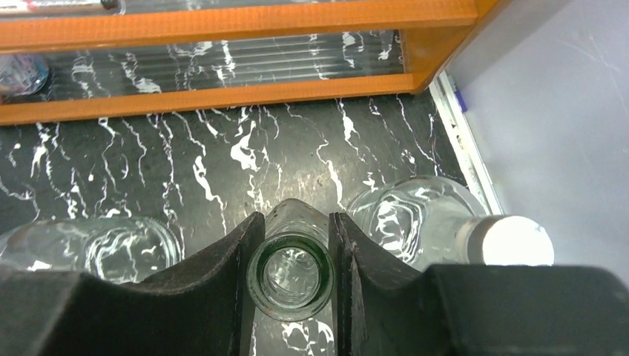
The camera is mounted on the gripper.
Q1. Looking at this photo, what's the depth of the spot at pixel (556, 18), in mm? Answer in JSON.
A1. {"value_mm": 261}

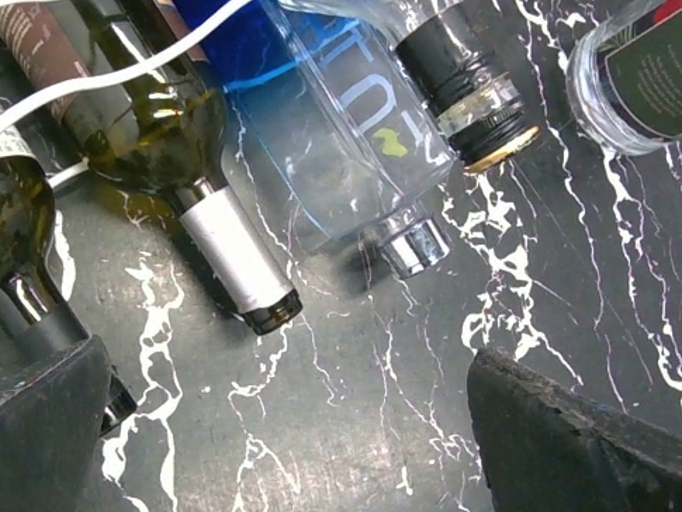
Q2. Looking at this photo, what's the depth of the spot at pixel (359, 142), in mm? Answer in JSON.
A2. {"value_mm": 285}

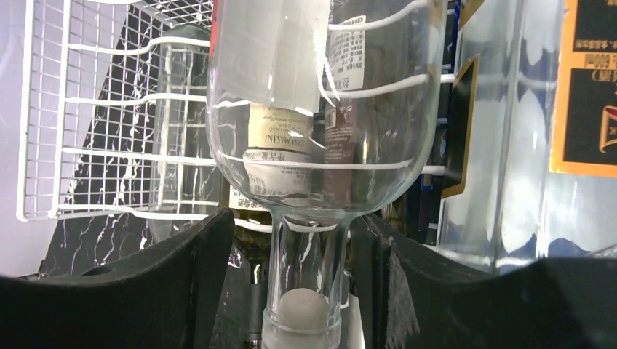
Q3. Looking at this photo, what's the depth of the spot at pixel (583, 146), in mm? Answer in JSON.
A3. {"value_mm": 77}

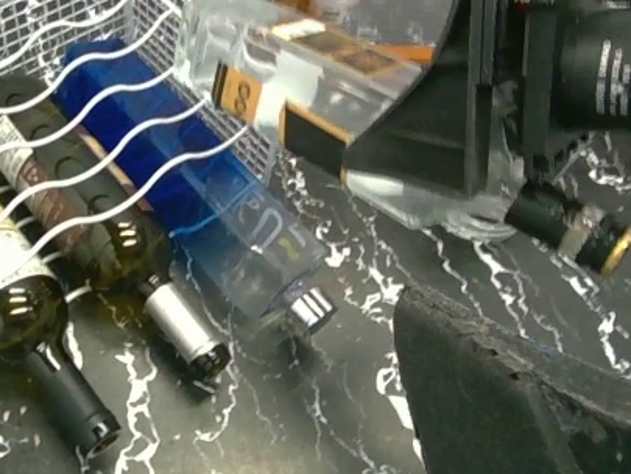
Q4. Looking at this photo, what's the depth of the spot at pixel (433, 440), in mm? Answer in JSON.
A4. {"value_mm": 131}

